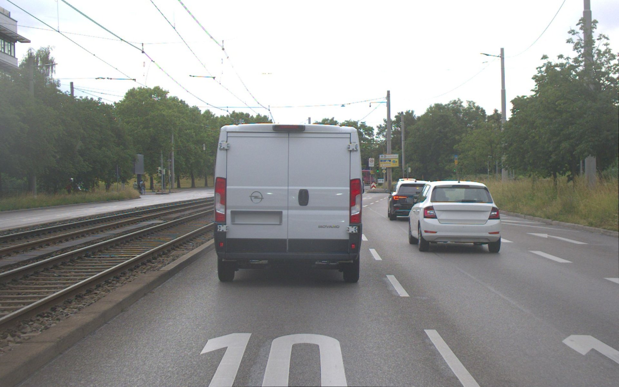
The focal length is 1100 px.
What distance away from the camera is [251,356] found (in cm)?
931

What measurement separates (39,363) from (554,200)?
36.6 m

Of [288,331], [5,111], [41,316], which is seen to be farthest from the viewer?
[5,111]

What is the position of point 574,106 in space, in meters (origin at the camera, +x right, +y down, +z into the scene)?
(10.15, -3.14, 41.91)

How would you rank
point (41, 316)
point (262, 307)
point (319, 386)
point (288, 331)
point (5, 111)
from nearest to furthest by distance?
point (319, 386) < point (288, 331) < point (41, 316) < point (262, 307) < point (5, 111)

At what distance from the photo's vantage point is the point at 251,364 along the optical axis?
8932mm

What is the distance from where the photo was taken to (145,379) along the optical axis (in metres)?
8.24

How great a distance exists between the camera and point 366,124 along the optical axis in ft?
47.2

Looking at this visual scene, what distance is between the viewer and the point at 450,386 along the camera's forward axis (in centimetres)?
807

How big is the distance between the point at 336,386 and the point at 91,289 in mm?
7037

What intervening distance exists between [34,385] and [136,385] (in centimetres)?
73

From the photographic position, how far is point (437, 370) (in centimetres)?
876

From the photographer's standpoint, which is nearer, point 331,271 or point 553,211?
point 331,271

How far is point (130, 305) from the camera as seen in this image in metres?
12.1

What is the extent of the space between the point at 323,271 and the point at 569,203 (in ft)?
81.6

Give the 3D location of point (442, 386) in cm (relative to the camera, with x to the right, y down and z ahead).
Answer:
(99, 143, 807)

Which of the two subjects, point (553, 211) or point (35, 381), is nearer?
point (35, 381)

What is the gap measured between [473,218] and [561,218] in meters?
16.2

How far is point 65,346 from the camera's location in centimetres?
915

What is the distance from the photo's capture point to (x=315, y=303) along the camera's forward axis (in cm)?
1318

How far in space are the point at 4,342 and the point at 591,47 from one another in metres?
34.5

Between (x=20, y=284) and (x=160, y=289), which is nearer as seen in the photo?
(x=160, y=289)

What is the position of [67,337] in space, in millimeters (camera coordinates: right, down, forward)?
(-2061, 1265, 9493)
